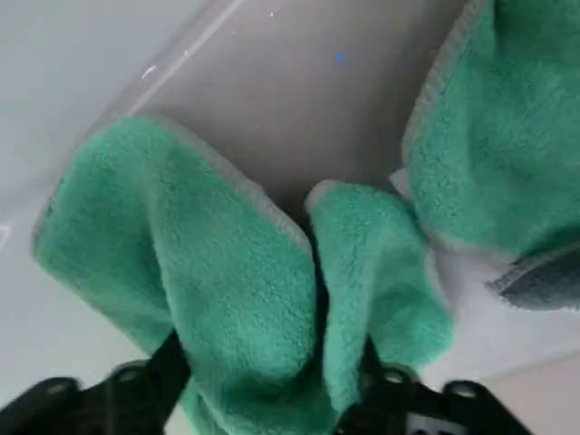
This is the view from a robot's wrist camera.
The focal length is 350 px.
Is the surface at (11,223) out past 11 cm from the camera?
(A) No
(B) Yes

(B)

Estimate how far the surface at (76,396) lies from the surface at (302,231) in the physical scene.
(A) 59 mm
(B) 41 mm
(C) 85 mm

(C)

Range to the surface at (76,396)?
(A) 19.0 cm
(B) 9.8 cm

(B)

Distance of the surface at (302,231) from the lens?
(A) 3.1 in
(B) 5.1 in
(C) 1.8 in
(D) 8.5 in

(B)

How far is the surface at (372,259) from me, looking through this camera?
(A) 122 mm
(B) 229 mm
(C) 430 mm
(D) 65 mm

(A)

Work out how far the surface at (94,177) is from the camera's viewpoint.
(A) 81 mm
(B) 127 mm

(B)

